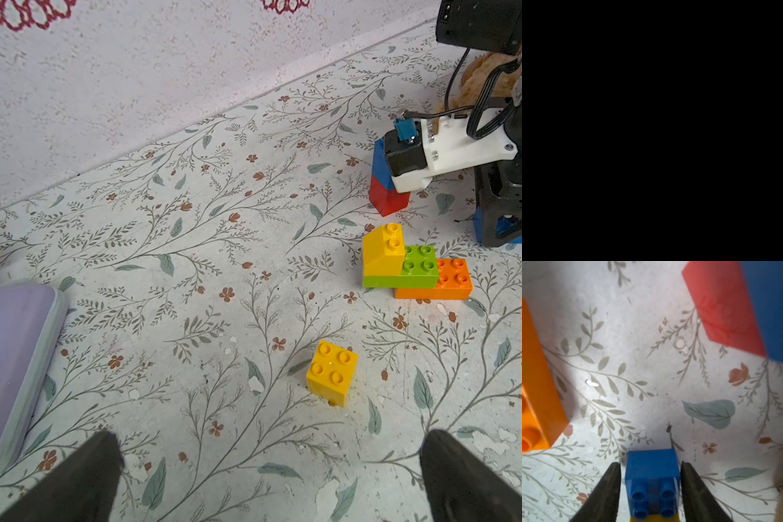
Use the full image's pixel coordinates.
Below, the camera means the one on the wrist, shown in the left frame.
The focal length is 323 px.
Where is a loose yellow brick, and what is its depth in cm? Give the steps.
Location: (333, 370)
Edge pixels: (309, 366), (351, 380)
Span in pixels = sqrt((351 - 309)^2 + (380 - 366)^2) = 44 px
Physical span ≈ 3.2 cm
Distance = focal length * physical span / span in pixels = 323 * 3.2 / 44 = 23.5 cm
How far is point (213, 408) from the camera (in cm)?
28.3
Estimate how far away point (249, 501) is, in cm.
24.2
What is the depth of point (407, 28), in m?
0.626
